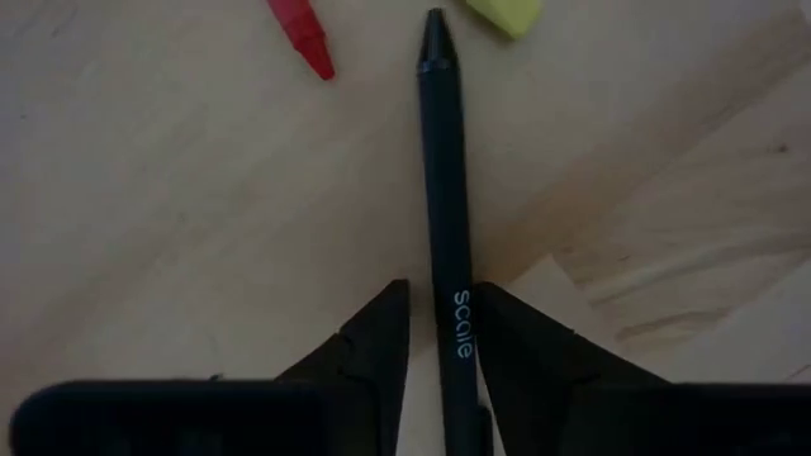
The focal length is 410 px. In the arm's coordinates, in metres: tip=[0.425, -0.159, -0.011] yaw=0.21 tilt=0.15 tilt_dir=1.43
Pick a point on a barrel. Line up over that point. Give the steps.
Barrel: at (459, 331)
Where the gripper would land: (446, 302)
Error right in the picture ~ 0.002 m
Error up in the picture ~ -0.001 m
Picture right, in the arm's axes = (cos(yaw), sin(yaw)) = (cos(0.21), sin(0.21)) = (0.978, 0.208)
Picture up, in the arm's axes = (-sin(yaw), cos(yaw)) = (-0.208, 0.978)
Move = error right * picture right + error up * picture up = 0.002 * (0.978, 0.208) + (-0.001) * (-0.208, 0.978) = (0.002, -0.001) m
Goal = tip + move = (0.425, -0.159) + (0.002, -0.001) = (0.427, -0.160) m
Distance to move = sqrt(0.002**2 + (-0.001)**2) = 0.002 m
Lined up before moving (within 0.02 m)? 0.002 < 0.02, so yes
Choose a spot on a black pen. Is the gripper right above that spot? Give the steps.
Black pen: at (442, 217)
Where the gripper would land: (446, 302)
Error right in the picture ~ -0.003 m
Error up in the picture ~ 0.026 m
Picture right, in the arm's axes = (cos(yaw), sin(yaw)) = (cos(0.21), sin(0.21)) = (0.978, 0.208)
Picture up, in the arm's axes = (-sin(yaw), cos(yaw)) = (-0.208, 0.978)
Move = error right * picture right + error up * picture up = -0.003 * (0.978, 0.208) + 0.026 * (-0.208, 0.978) = (-0.008, 0.025) m
Goal = tip + move = (0.425, -0.159) + (-0.008, 0.025) = (0.417, -0.134) m
Distance to move = sqrt((-0.008)**2 + 0.025**2) = 0.026 m
Lined up (within 0.02 m)? 0.026 >= 0.02, so no
